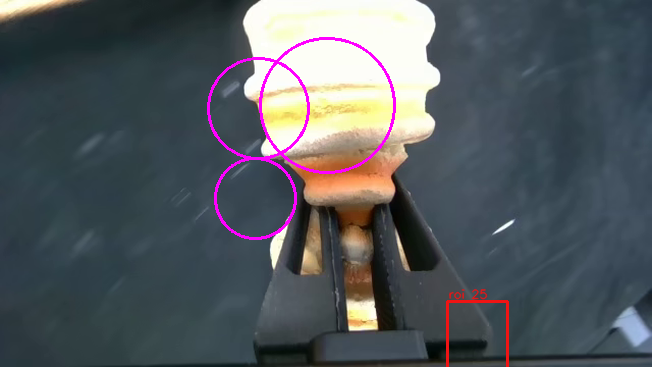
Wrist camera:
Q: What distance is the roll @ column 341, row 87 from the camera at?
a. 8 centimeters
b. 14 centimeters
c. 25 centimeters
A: a
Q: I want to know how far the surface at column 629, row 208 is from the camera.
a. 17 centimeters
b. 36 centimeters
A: b
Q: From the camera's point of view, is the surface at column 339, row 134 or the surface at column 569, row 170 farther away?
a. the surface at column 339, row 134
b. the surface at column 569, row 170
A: b
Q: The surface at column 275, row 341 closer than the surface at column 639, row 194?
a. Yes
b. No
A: a
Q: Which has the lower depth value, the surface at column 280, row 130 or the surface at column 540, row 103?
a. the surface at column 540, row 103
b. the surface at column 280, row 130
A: b
